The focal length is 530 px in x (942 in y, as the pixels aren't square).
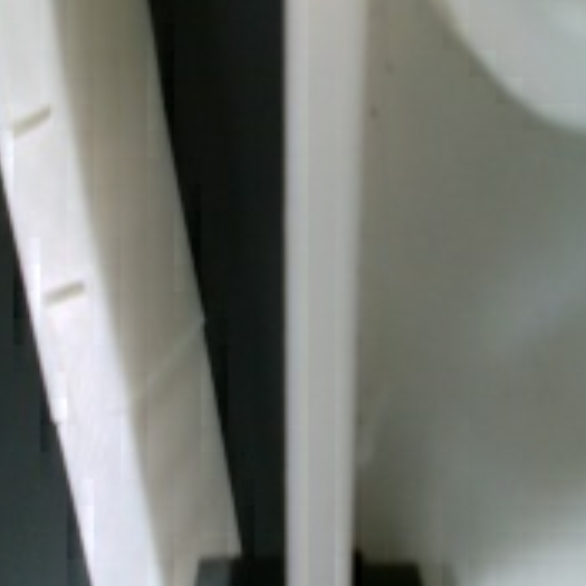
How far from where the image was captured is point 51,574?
0.569ft

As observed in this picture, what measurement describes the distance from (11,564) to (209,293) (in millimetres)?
106

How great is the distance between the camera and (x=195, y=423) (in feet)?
0.416

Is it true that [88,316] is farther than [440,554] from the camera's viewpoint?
Yes

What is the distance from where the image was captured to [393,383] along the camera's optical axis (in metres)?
0.083

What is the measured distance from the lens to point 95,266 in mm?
106

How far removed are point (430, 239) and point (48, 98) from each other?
7.4 centimetres

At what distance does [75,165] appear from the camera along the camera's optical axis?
0.103m

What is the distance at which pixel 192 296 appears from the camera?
130mm

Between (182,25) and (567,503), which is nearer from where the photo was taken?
(567,503)

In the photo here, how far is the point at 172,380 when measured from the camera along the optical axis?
12.1 centimetres

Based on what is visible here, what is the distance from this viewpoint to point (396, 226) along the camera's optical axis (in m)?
0.080

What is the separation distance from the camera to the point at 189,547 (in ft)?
0.395

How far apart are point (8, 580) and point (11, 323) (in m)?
0.060

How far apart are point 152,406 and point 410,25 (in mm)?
71

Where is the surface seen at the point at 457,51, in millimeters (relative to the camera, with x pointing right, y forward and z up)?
(23, 74, 19)

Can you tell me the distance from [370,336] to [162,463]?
55 mm

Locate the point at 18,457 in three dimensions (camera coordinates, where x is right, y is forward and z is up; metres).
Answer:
(-0.088, 0.169, -0.030)

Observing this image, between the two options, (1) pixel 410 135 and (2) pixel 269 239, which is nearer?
(1) pixel 410 135

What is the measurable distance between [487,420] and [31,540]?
0.504 feet

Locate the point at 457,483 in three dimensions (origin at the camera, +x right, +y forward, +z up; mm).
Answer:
(26, 83, -17)
